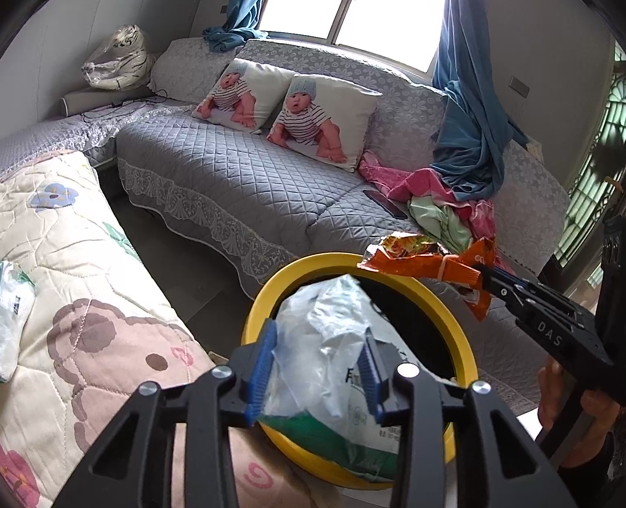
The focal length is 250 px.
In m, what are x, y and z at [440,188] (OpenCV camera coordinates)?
(0.394, -0.205, 0.687)

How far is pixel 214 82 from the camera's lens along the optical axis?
1111mm

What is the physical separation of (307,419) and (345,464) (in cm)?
4.2

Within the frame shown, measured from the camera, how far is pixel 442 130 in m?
0.775

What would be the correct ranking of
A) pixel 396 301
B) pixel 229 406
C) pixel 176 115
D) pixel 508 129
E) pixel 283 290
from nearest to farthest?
pixel 229 406 → pixel 283 290 → pixel 396 301 → pixel 508 129 → pixel 176 115

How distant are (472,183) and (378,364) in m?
0.888

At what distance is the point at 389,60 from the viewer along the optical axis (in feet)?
3.848

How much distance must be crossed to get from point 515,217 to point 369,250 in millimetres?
1015

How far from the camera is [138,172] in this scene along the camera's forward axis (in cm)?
74.1

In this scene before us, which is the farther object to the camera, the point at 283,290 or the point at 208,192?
the point at 208,192

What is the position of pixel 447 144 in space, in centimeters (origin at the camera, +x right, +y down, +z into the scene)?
(49.4, -40.9, 77.2)

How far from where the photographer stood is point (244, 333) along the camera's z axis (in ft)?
0.642

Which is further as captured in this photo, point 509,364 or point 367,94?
point 367,94

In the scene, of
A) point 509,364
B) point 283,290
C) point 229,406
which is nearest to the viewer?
point 229,406

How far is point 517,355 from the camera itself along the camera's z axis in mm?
481

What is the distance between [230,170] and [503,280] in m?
0.635

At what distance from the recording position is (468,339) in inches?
20.03

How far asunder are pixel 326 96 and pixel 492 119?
674 millimetres

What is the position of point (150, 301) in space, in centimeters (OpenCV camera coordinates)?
(-15.5, 4.4, 20.0)

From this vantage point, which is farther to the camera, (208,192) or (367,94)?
(367,94)

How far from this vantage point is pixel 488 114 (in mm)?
692

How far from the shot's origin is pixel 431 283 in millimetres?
517

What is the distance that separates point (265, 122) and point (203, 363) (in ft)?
3.442
